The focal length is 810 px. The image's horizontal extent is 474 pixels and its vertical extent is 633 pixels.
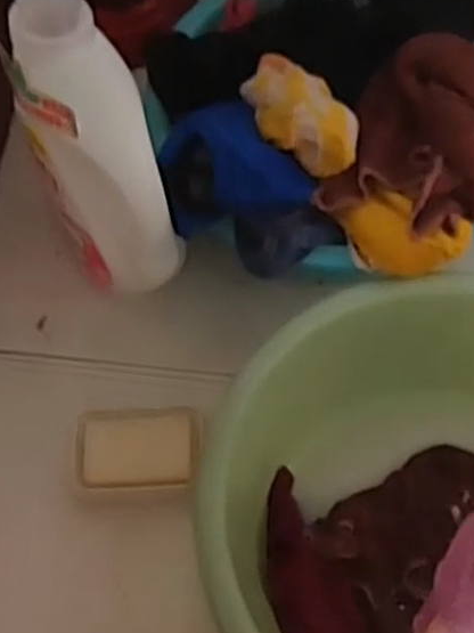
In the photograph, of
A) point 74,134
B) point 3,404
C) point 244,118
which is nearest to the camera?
point 74,134

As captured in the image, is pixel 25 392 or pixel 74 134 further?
pixel 25 392

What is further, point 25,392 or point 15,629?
point 25,392

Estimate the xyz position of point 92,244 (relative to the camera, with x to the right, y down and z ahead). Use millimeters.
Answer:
(-126, -62, 714)

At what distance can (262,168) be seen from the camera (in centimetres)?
65.5

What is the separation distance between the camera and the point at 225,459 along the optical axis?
1.970ft

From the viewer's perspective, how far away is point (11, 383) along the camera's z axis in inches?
30.48

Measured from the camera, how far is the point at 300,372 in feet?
2.148

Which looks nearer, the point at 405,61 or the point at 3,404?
the point at 405,61

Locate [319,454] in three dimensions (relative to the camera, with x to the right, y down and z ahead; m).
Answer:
(0.073, 0.122, 0.714)

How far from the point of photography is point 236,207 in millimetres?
648

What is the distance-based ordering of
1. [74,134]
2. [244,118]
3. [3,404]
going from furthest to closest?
[3,404] > [244,118] > [74,134]

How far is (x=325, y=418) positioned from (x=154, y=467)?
0.506 feet

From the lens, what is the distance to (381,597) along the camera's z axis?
25.46 inches

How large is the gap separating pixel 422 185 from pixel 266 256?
13.3 cm

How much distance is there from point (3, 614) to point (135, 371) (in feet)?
0.808

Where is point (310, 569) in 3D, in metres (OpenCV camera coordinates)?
(0.058, 0.200, 0.635)

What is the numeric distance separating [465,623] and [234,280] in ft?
1.550

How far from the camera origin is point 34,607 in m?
0.693

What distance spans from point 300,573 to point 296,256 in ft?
0.835

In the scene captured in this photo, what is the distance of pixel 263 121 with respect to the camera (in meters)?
0.663

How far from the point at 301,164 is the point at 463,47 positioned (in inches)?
6.12

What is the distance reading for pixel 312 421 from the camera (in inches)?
27.23
